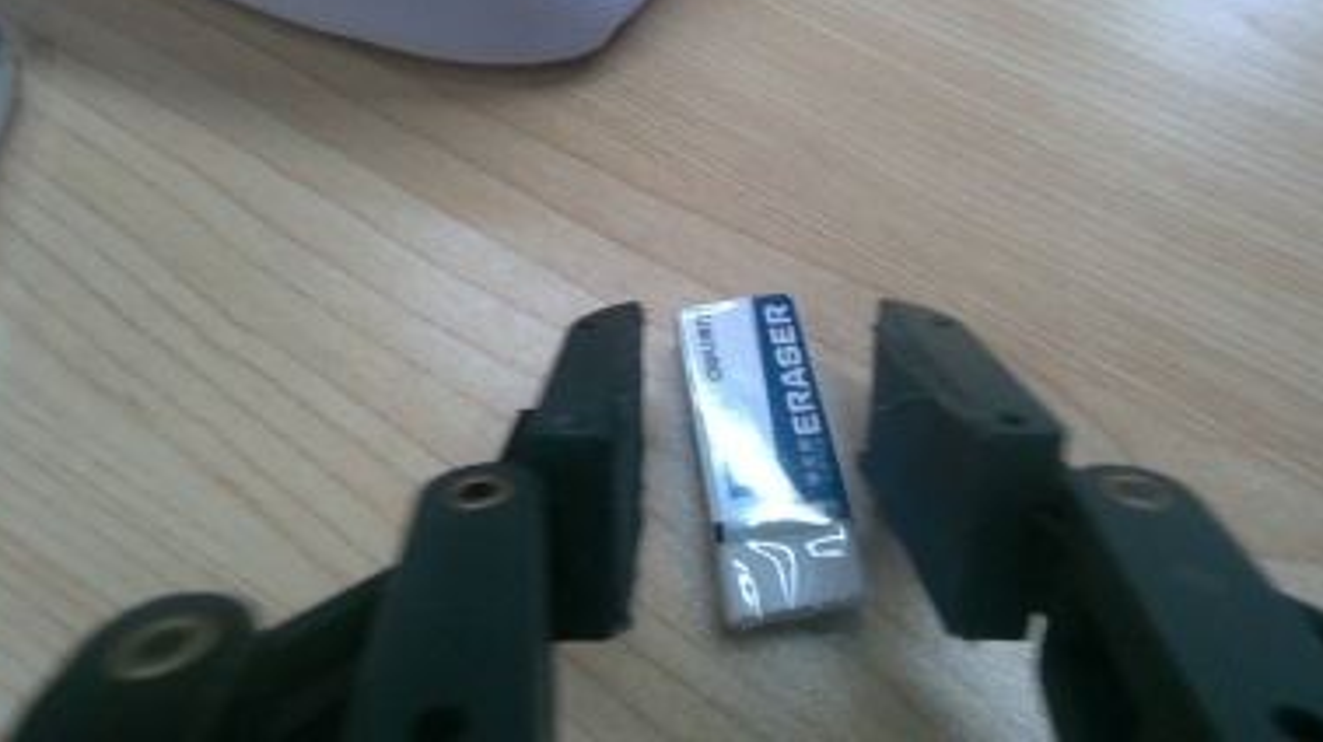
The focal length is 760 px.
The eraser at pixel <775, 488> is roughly 1.6 cm across.
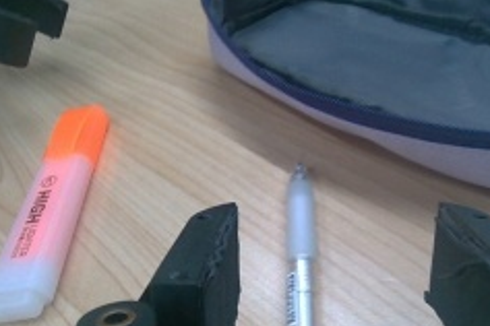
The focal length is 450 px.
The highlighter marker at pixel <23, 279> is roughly 2.5 cm across.
